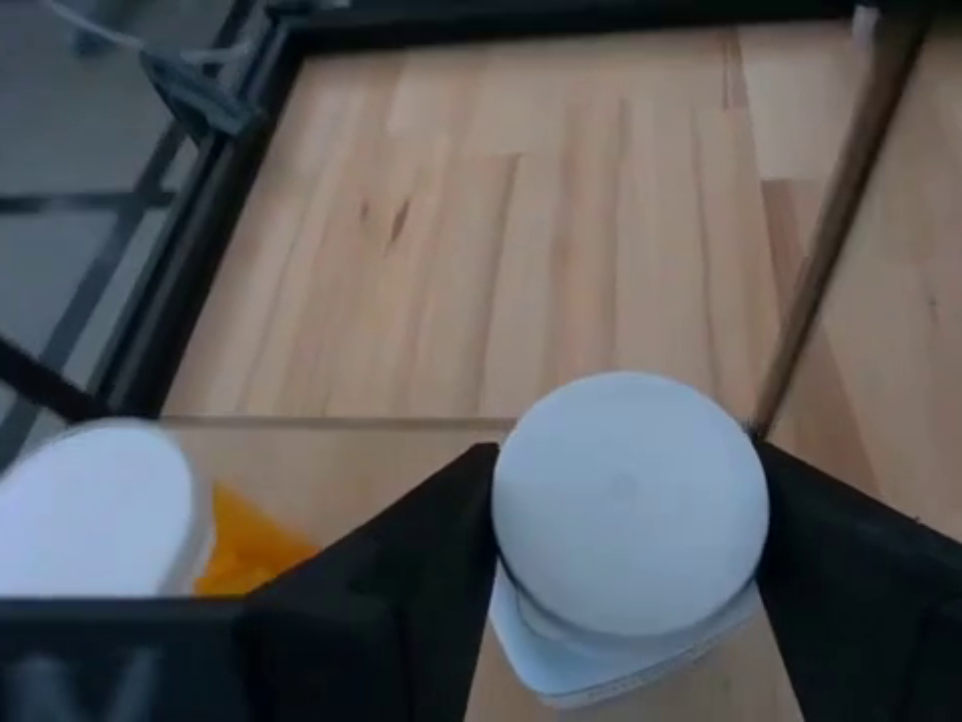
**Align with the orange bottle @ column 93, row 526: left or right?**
Left

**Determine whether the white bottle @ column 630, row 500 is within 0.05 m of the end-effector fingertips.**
Yes

